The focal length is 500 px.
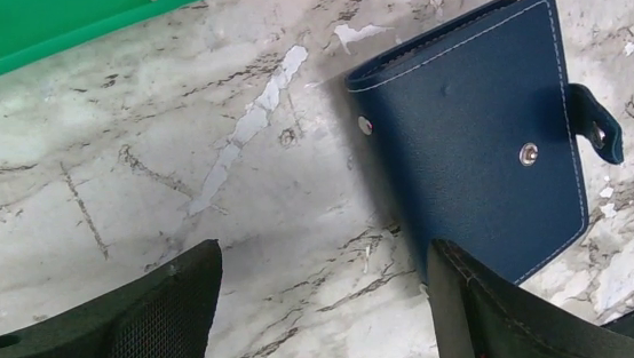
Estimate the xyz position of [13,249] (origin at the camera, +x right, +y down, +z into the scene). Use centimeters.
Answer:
(-8.7, 2.0, 14.6)

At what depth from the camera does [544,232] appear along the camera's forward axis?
0.192m

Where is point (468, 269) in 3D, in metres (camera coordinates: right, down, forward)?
(0.035, 0.021, 0.112)

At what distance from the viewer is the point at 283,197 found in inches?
6.72

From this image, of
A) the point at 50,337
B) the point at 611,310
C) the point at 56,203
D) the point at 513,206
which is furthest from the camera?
the point at 611,310

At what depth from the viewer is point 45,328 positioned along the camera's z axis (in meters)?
0.083

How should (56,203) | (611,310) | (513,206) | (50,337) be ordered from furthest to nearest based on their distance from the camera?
(611,310) > (513,206) > (56,203) > (50,337)

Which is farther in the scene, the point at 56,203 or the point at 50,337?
the point at 56,203

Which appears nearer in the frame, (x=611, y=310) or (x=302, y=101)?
(x=302, y=101)

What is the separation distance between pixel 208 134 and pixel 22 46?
0.060 m

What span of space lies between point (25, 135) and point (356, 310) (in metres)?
0.129

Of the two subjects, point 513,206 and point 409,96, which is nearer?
point 409,96

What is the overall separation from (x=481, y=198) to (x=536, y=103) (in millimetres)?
39

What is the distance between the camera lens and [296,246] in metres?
0.179

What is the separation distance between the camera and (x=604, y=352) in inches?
2.48

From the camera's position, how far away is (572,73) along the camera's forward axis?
199 millimetres

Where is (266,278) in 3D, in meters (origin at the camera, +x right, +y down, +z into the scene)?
(-0.018, 0.036, 0.178)

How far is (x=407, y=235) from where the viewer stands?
179 millimetres

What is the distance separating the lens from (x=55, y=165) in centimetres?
14.3

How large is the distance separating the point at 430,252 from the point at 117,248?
0.097 metres

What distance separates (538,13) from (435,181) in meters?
0.066

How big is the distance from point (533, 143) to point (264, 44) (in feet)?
0.333

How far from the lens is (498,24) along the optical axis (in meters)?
0.157
